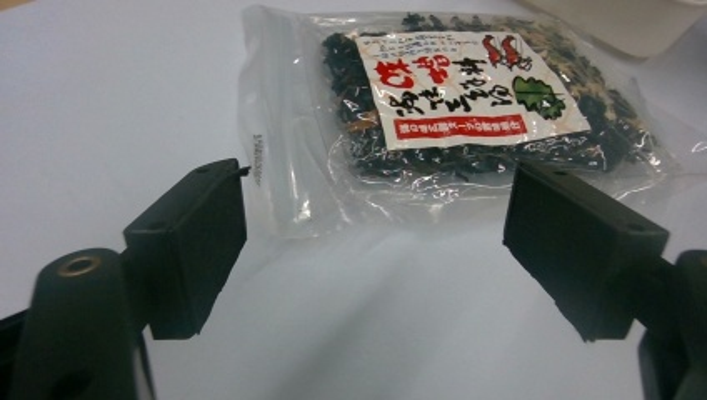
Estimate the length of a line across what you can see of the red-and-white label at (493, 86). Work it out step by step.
Actual size ~ 11.7 cm
Opposite edges: (374, 92), (561, 84)
Size in the image = sqrt((561 - 374)**2 + (92 - 84)**2) = 187 px
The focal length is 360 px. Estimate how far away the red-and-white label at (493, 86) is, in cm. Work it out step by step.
Distance = focal length * actual size / size in the image = 360 * 11.7 / 187 = 22.5 cm
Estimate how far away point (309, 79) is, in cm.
22.2
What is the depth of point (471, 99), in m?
0.213
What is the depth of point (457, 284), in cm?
17.3
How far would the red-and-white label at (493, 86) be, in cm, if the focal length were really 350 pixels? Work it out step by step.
Distance = focal length * actual size / size in the image = 350 * 11.7 / 187 = 21.9 cm
